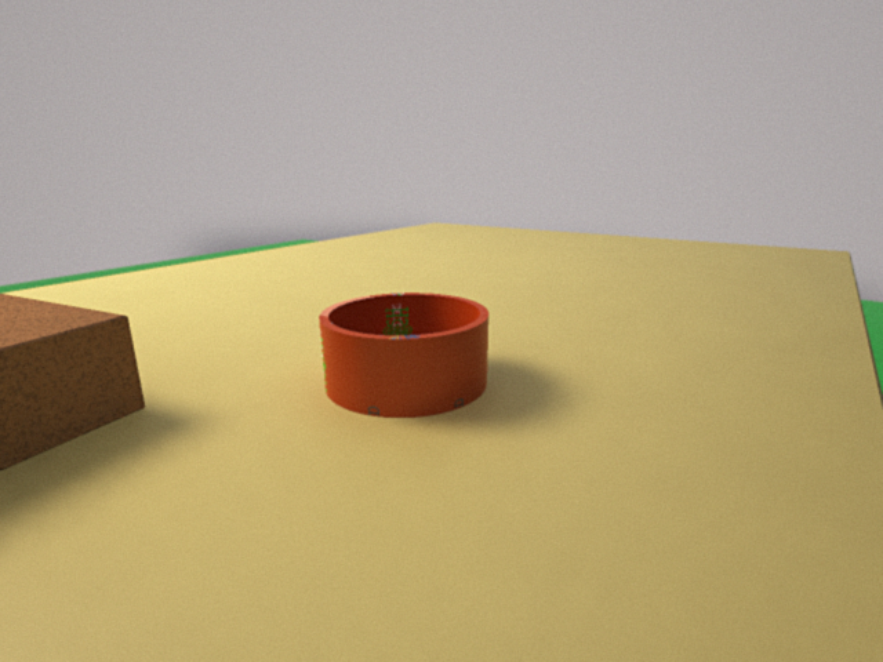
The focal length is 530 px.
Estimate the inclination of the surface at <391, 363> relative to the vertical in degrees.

0

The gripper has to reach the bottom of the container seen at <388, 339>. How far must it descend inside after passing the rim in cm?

3.3

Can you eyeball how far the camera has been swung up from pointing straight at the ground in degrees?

72

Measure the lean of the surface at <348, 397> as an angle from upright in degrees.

1

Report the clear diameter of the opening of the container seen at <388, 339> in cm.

7.2

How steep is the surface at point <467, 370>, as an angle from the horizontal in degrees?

89

